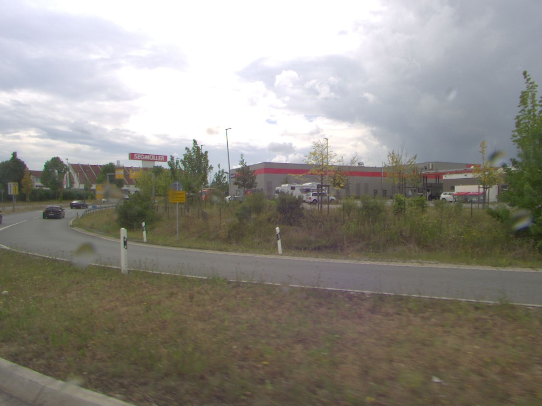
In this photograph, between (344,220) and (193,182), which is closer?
(344,220)

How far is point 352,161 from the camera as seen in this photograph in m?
27.1

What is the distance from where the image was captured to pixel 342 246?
15902mm

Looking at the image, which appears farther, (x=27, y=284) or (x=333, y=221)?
(x=333, y=221)

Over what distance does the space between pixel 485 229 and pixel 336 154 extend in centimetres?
882

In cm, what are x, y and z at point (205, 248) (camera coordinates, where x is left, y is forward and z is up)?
(280, 1607, -190)

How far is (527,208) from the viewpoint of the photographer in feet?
43.6

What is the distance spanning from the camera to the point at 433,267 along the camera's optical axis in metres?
10.2

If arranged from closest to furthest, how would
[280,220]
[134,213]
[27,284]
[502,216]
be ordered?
[27,284]
[502,216]
[280,220]
[134,213]

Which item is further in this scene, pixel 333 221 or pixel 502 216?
pixel 333 221

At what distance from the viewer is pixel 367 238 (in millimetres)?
15901

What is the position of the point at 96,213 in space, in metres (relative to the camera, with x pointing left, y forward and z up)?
(22.22, 48.53, -1.34)

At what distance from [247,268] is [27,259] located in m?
6.99

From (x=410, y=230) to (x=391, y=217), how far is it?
2.23 meters

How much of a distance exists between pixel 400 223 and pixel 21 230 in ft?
85.3

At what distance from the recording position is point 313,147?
20.5 metres

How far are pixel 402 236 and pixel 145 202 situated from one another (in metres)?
23.2

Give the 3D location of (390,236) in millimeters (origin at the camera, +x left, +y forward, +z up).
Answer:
(-5227, 15458, -1415)

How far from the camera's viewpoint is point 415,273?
8883 millimetres

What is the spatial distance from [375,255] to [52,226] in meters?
29.9

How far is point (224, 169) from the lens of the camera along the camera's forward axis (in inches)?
2296

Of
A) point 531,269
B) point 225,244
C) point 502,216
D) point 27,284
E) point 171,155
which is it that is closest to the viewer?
point 27,284

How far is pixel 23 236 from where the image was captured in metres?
22.2
